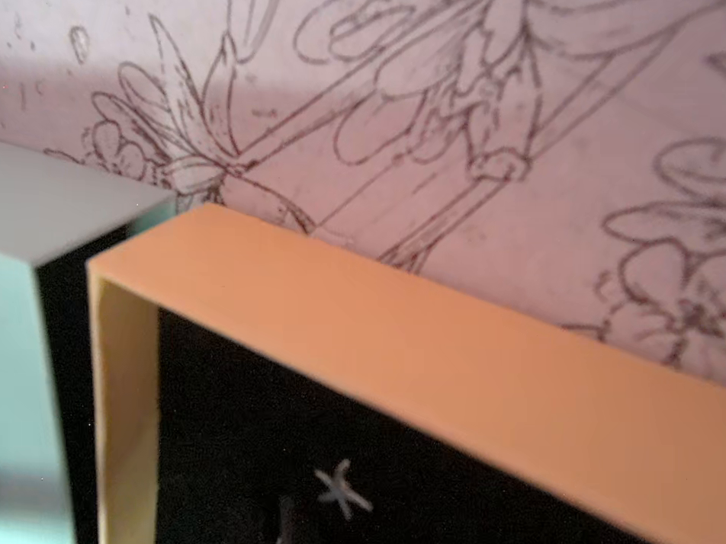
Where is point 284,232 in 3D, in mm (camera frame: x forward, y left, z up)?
(91, 15, 7)

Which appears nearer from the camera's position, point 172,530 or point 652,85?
point 652,85

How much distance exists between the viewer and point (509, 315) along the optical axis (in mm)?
82

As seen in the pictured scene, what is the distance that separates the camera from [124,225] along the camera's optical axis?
0.279 feet

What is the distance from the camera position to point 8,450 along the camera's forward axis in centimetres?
9.0

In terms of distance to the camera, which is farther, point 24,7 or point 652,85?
point 24,7

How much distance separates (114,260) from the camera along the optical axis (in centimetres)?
7.2

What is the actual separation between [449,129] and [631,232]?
0.087 ft

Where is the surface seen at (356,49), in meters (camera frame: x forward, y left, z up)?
(0.077, 0.001, 0.032)

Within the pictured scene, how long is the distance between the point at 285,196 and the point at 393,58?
0.094ft

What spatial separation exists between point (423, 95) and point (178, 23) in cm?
4.5

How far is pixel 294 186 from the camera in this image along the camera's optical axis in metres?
0.089

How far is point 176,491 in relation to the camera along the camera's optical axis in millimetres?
99

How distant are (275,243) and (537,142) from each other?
0.042m

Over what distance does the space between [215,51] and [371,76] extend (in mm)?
29

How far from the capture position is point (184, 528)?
0.103m

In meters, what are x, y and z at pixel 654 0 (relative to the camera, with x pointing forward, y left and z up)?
(0.065, -0.033, 0.030)

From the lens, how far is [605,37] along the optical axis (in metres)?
0.067

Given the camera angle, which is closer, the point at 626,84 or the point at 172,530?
the point at 626,84

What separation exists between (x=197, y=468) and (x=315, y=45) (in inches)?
2.88

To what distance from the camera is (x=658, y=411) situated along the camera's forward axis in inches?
2.71
